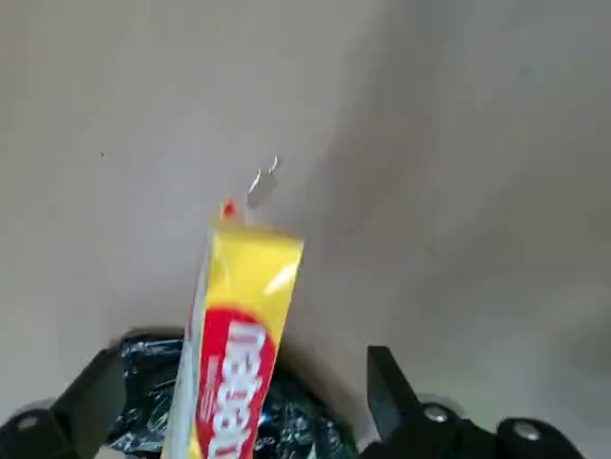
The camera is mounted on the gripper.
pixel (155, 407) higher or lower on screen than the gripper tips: lower
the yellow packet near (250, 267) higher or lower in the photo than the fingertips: higher
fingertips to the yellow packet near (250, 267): 40mm
